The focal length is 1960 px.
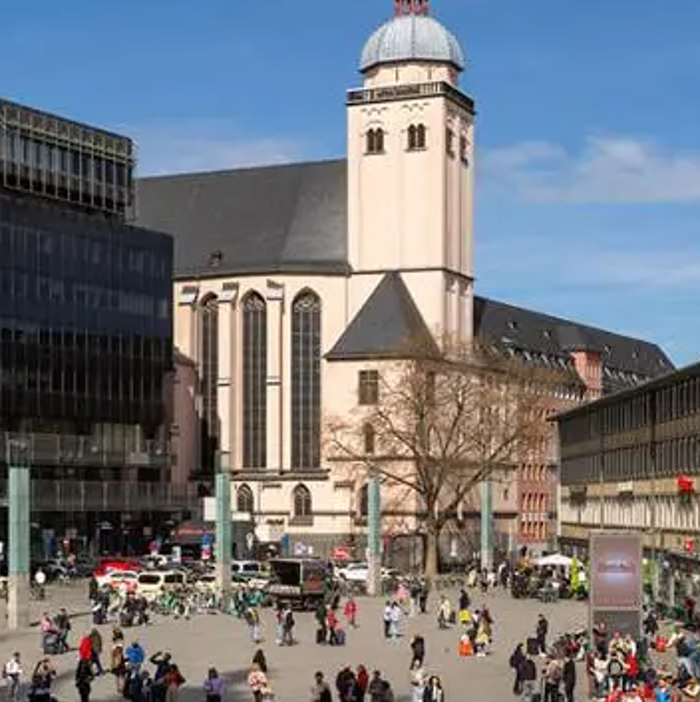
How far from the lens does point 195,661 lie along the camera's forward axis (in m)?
59.8

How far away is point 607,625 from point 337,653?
33.4ft

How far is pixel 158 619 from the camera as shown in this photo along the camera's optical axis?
76.8 m

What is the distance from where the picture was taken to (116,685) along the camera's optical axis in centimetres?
5312

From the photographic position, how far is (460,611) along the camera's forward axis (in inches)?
2963

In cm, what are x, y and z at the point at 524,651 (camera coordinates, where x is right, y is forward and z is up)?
(453, 5154, -776)

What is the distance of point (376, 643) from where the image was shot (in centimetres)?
6790

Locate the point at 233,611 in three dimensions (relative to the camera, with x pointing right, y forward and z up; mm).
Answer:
(-4697, 80795, -10511)

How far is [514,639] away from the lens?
231 feet

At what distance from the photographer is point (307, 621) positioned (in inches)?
3074

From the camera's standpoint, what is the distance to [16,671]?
48.5 metres

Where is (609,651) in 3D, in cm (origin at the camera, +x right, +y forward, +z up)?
(688, 5249, -792)

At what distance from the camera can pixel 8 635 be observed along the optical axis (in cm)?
6883
